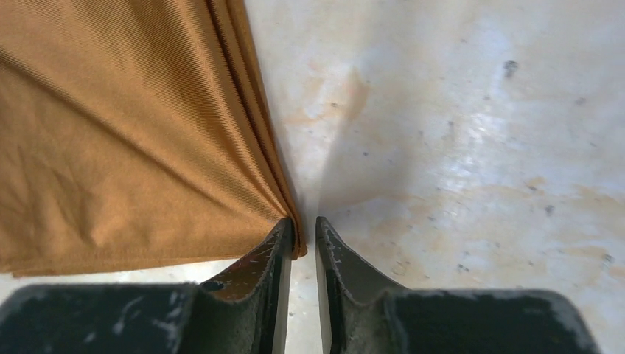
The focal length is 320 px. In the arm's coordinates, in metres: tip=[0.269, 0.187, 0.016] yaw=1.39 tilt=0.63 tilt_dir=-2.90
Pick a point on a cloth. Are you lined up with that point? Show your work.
Cloth: pixel (144, 186)
Where the gripper would land if lowered vertically: (306, 219)
Gap right in the picture ≈ -0.092 m
Gap up in the picture ≈ 0.008 m
Picture right, in the arm's axes = (cos(yaw), sin(yaw)) = (cos(1.39), sin(1.39)) = (0.180, 0.984)
Picture up, in the arm's axes = (-sin(yaw), cos(yaw)) = (-0.984, 0.180)
Move = gap right × picture right + gap up × picture up = -0.092 × (0.180, 0.984) + 0.008 × (-0.984, 0.180) = (-0.024, -0.089) m
Goal = tip + move = (0.269, 0.187) + (-0.024, -0.089) = (0.245, 0.098) m
Length of the move = √((-0.024)² + (-0.089)²) = 0.092 m
Lined up (within 0.02 m)? 0.092 ≥ 0.02, so no
